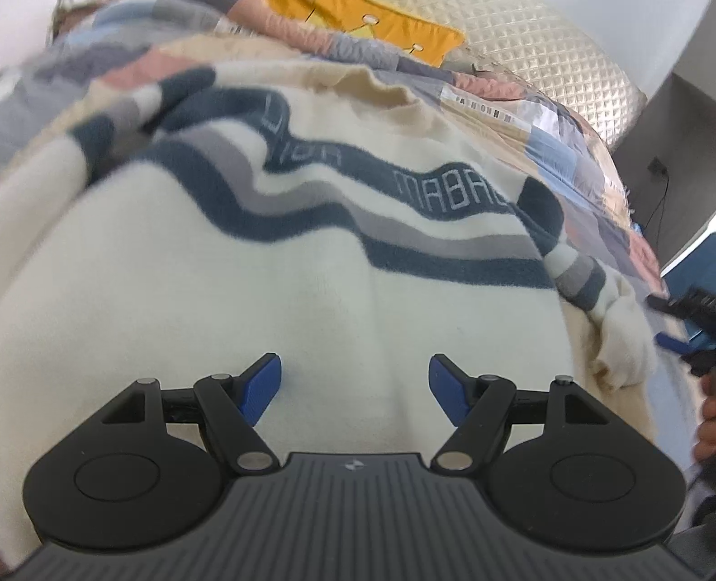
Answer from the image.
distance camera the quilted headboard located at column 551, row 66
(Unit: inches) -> 36 inches or so.
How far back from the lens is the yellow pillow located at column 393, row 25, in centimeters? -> Roughly 76 centimeters from the viewpoint.
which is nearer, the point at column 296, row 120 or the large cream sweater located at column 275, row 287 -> The large cream sweater located at column 275, row 287 is in front.
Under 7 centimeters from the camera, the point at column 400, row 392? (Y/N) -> N
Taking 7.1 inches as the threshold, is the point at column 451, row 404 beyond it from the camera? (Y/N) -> N
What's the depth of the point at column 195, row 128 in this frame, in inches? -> Close to 8 inches.
